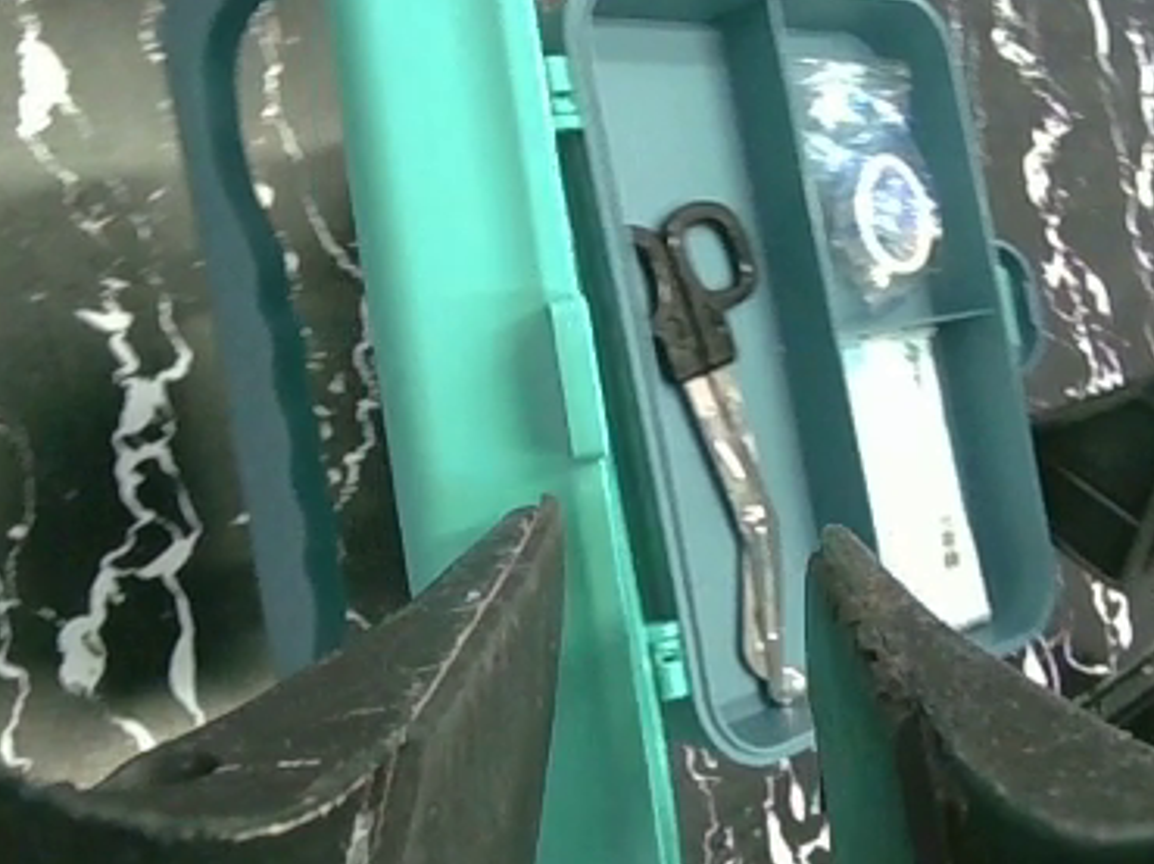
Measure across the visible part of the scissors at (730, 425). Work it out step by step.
Physical span ~ 14.3 cm
Endpoints: (685, 207), (787, 702)
Span in the image = sqrt((787 - 685)**2 + (702 - 207)**2) = 505 px
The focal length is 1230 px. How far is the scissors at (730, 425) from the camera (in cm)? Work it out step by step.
Depth = focal length * physical span / span in the image = 1230 * 14.3 / 505 = 34.8 cm
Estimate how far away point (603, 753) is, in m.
0.15
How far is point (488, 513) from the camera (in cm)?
15.3
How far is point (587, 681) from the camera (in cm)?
15.4
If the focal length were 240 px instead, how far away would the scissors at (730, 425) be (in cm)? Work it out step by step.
Depth = focal length * physical span / span in the image = 240 * 14.3 / 505 = 6.8 cm
